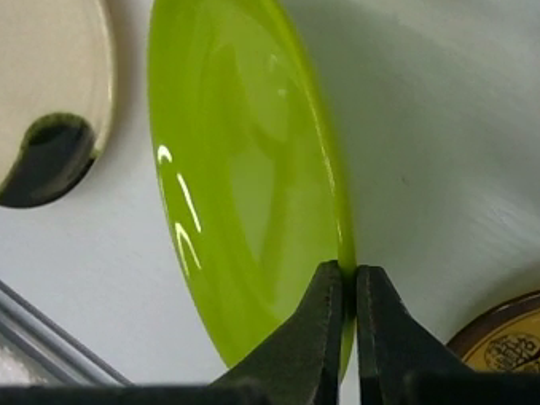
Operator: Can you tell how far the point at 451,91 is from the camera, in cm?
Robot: 20.4 centimetres
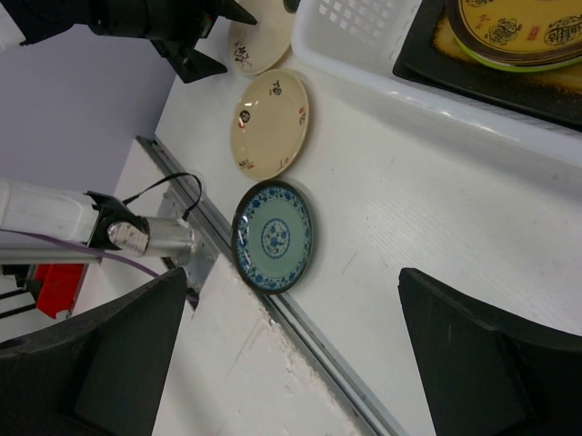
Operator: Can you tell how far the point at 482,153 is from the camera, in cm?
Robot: 31.6 centimetres
